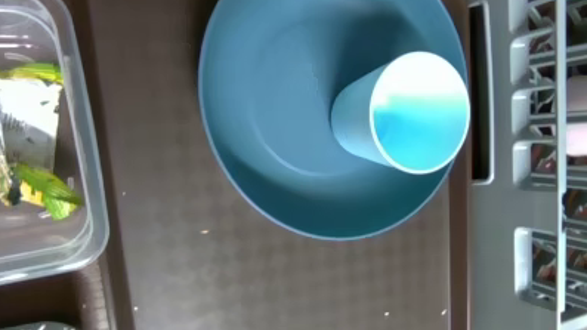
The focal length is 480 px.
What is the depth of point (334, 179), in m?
0.381
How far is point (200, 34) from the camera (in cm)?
32.7
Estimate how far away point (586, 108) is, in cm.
40.6
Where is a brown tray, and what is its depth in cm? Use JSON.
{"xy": [238, 293], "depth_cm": 36.4}
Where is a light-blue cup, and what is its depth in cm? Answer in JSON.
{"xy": [402, 107], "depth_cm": 34.9}
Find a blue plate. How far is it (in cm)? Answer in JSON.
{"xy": [321, 14], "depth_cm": 35.7}
